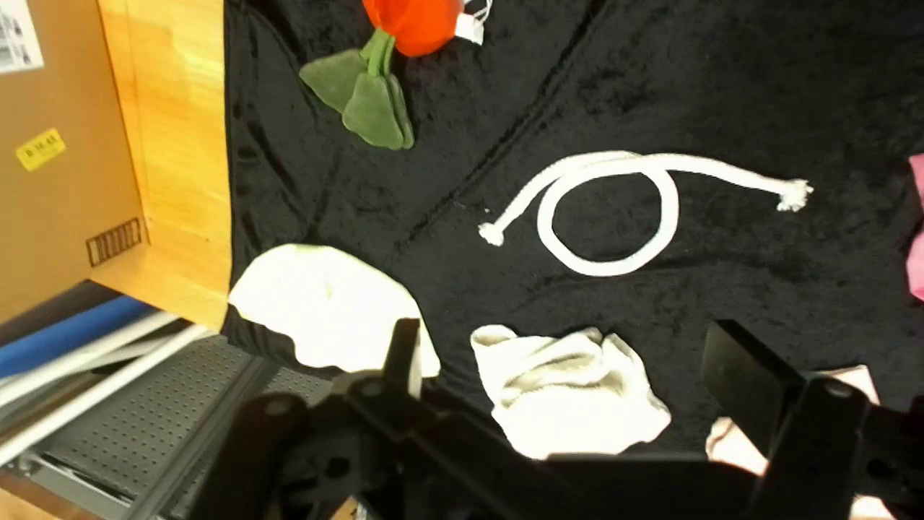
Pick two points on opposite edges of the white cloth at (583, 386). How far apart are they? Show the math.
Actual size ~ 17.9 cm
Edge pixels: (487, 394), (648, 382)
Apparent size = sqrt((648 - 487)**2 + (394 - 382)**2) = 161 px
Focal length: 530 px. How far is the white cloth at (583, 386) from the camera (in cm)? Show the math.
Distance = focal length * actual size / apparent size = 530 * 17.9 / 161 = 58.9 cm
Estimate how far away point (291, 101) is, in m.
0.553
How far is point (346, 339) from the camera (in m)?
0.625
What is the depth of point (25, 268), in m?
0.559
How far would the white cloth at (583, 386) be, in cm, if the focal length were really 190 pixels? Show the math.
Distance = focal length * actual size / apparent size = 190 * 17.9 / 161 = 21.1 cm
